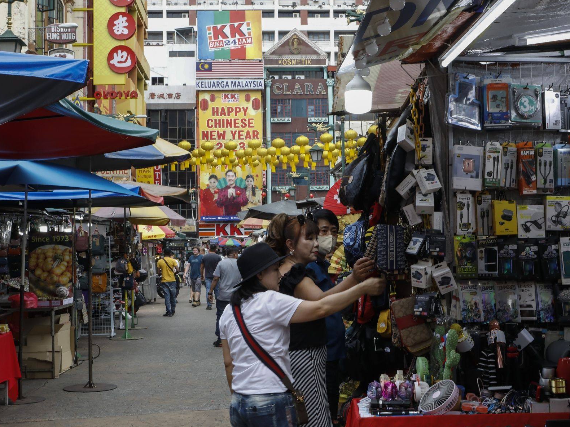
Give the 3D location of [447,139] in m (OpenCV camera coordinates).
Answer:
(1.20, -0.54, 5.26)

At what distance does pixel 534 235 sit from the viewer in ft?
17.2

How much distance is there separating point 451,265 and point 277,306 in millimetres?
1830

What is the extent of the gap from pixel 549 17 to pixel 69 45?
2529 cm

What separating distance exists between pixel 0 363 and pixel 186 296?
24653 mm

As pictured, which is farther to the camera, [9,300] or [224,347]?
[9,300]

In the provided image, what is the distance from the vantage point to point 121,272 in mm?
15552

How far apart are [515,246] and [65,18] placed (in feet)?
82.2

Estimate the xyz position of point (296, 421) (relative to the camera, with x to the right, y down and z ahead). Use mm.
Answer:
(61, 1112, 3793)

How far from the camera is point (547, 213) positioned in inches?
207

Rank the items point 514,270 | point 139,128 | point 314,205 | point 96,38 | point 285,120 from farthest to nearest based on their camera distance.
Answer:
1. point 285,120
2. point 96,38
3. point 314,205
4. point 139,128
5. point 514,270

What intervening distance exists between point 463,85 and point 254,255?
223cm

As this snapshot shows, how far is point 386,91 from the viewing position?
25.2ft

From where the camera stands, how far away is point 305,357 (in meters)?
4.37

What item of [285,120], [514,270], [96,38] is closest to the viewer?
[514,270]

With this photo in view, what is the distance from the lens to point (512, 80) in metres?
5.38

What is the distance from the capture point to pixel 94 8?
26.5 meters

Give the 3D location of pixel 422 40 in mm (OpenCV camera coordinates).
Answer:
(908, -1146, 4704)

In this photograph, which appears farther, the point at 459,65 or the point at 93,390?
the point at 93,390

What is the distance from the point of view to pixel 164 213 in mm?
17969

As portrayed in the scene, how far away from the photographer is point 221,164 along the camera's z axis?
82.1 feet

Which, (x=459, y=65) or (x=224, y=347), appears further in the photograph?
(x=459, y=65)

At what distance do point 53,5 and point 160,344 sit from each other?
13511mm
